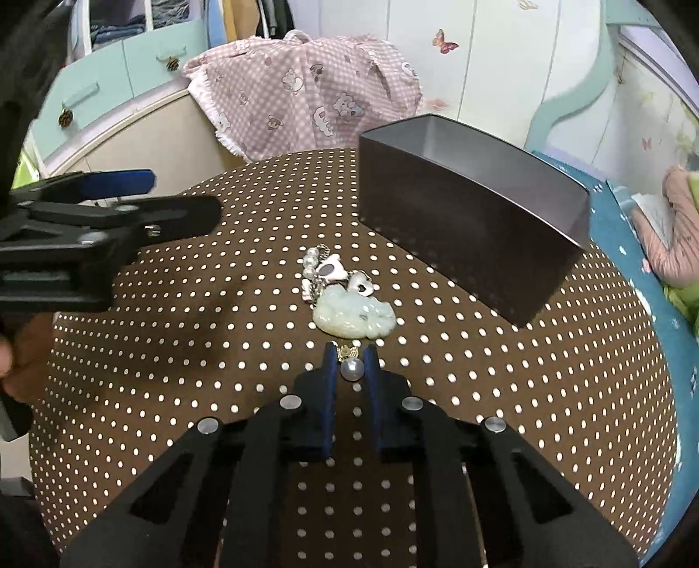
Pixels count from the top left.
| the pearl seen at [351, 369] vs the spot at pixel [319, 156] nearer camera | The pearl seen at [351, 369] |
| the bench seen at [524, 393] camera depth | 11.6 cm |
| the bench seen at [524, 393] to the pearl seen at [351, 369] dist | 9.6 cm |
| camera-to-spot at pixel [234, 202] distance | 22.3 cm |
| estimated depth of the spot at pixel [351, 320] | 13.9 cm |
